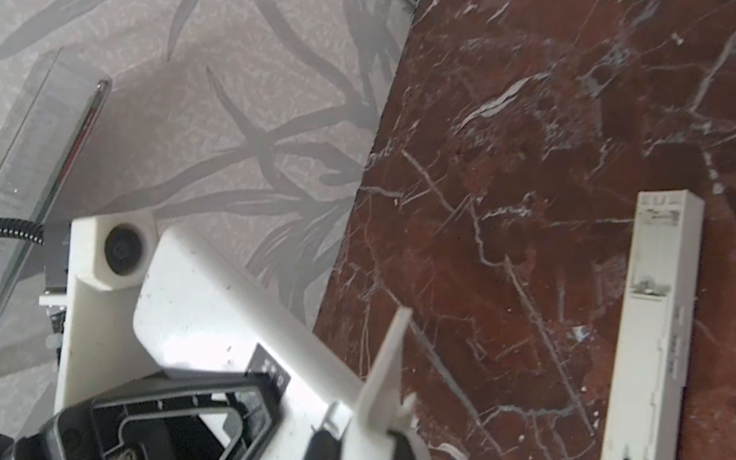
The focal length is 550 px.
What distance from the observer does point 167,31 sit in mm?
658

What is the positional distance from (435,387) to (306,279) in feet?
1.089

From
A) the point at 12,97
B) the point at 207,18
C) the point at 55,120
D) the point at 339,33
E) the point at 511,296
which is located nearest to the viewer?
the point at 511,296

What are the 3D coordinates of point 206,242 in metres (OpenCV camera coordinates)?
(-0.065, 0.004, 0.224)

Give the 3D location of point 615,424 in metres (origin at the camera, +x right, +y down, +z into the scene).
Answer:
(0.136, 0.097, 0.327)

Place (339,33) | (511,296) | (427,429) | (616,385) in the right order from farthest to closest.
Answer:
(339,33), (427,429), (511,296), (616,385)

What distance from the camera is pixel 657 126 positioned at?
0.377m

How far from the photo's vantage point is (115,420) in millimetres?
219

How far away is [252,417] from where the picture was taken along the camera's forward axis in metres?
0.200

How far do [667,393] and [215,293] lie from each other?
0.808 feet

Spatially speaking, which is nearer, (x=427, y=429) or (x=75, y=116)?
(x=427, y=429)

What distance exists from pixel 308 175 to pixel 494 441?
1.449 ft

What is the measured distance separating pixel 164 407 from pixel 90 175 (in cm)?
51.4

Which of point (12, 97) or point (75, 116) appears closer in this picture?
point (75, 116)

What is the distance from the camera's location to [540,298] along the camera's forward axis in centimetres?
42.3

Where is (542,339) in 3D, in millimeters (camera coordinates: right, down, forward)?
(123, 70, 412)

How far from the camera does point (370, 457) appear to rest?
83 millimetres

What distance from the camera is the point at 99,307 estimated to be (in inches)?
9.65

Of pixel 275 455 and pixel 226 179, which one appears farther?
pixel 226 179

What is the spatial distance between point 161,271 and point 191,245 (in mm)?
18

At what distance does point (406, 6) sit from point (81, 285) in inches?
27.22

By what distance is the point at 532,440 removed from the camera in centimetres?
39.8

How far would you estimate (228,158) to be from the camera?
0.715 m
